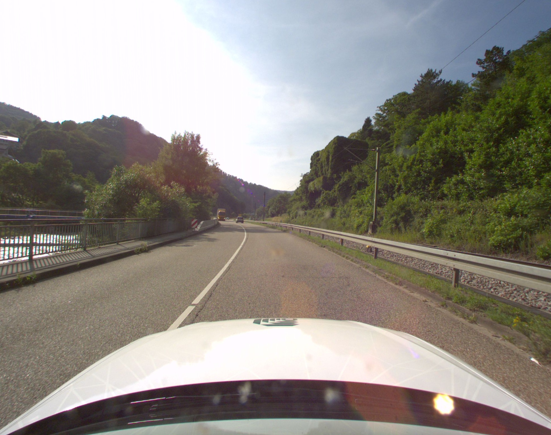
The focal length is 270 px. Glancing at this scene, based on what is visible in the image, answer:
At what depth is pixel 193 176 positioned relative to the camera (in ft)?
142

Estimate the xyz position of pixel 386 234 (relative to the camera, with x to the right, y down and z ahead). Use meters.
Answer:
(8.05, 1.22, 19.92)

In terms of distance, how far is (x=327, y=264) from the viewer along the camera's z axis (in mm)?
8772

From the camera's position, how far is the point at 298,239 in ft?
63.2

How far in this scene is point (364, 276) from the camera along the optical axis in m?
6.90

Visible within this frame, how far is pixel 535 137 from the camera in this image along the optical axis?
1416cm

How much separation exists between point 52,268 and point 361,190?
2941 centimetres

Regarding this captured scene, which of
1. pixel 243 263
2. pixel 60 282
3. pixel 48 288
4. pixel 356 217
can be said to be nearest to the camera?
pixel 48 288

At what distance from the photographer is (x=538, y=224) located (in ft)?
34.7

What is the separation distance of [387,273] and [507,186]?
505 inches

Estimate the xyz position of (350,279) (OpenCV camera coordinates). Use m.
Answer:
(1.83, 1.50, 6.66)

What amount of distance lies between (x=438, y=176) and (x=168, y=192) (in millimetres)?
21380

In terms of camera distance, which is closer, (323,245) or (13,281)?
(13,281)

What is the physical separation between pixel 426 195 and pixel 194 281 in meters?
20.7

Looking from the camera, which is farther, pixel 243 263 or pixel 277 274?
pixel 243 263

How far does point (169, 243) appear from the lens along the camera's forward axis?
15453 millimetres

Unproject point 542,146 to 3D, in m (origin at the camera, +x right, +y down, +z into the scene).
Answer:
(13.46, -3.55, 13.84)

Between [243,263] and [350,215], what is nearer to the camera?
[243,263]

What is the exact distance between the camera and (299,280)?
6518 mm

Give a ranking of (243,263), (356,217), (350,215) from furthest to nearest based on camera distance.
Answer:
(350,215) → (356,217) → (243,263)

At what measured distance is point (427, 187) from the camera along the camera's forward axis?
20385 millimetres

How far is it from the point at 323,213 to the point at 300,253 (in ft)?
100

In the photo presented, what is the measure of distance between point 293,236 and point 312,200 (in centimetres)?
4179
